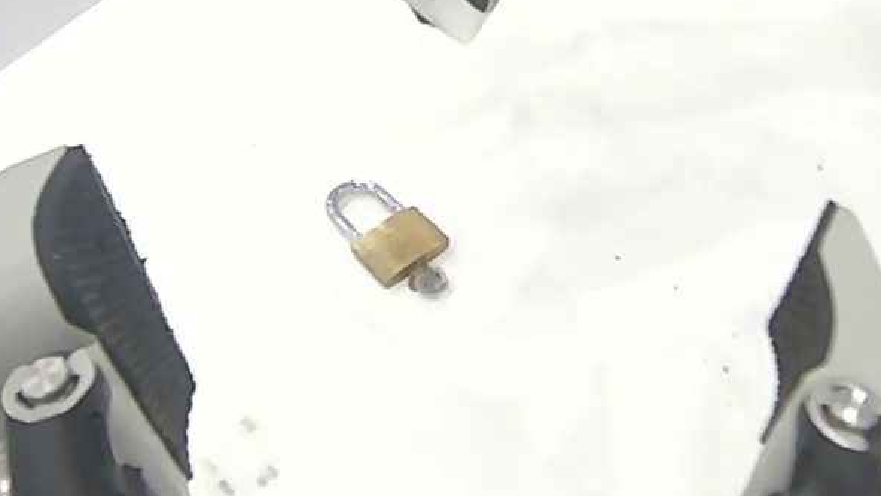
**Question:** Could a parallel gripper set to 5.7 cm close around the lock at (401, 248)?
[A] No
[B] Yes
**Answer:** B

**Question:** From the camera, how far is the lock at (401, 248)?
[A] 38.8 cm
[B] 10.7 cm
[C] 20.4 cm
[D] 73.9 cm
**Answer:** A

